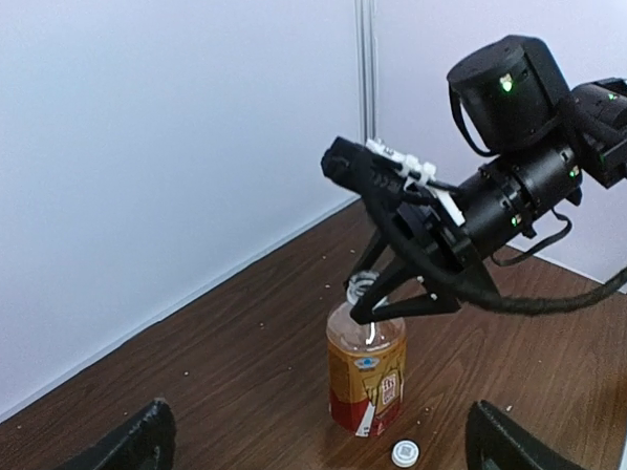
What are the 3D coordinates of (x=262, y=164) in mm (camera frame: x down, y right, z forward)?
(-137, -98, 668)

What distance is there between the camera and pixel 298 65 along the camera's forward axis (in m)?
0.649

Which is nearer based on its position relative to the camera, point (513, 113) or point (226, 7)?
point (513, 113)

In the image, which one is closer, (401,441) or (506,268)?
(401,441)

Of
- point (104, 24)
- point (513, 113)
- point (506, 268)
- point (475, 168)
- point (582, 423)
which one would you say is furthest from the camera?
point (475, 168)

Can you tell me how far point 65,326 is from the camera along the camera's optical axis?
0.457m

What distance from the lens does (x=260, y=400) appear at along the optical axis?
1.402ft

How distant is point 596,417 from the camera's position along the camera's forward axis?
325 mm

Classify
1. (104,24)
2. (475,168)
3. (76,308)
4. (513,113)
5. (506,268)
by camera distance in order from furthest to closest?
1. (475,168)
2. (506,268)
3. (76,308)
4. (104,24)
5. (513,113)

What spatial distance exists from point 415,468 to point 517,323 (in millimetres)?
296

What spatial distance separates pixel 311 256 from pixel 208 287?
21.0 cm

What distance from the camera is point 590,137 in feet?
0.582

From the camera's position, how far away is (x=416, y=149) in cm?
80.4

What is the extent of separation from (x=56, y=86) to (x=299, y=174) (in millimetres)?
505

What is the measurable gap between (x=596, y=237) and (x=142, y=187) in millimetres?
856

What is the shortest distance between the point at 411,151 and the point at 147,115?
23.56 inches

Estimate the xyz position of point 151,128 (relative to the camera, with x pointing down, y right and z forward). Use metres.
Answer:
(-0.163, -0.247, 0.485)

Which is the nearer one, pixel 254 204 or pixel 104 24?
pixel 104 24

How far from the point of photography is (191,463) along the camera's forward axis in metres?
0.349

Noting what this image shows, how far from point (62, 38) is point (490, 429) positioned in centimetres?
56.2

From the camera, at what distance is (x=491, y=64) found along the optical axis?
176 millimetres

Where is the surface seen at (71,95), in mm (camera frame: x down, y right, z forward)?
(-191, -330, 379)

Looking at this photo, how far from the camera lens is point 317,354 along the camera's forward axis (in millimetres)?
490
